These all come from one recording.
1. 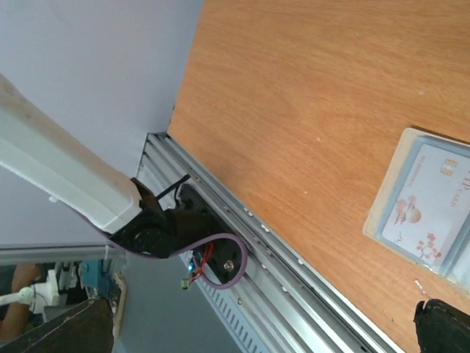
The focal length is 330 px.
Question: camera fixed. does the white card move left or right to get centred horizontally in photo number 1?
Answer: left

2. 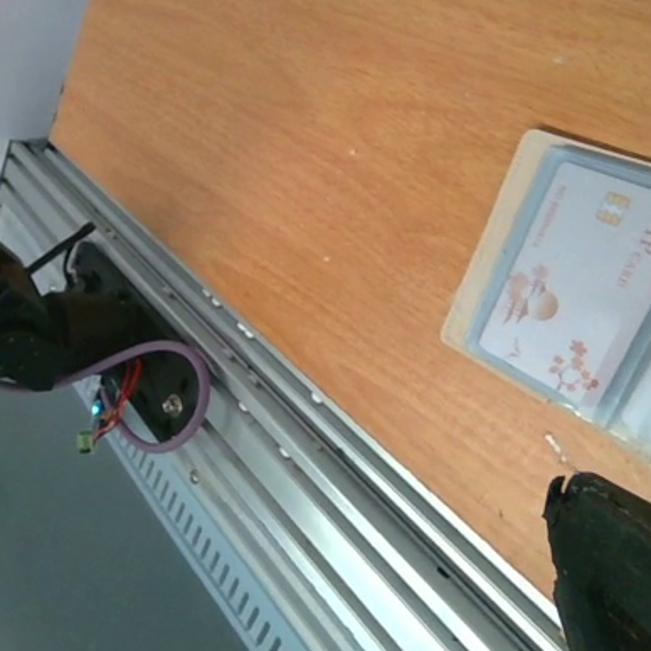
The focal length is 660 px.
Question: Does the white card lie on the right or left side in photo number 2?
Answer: right

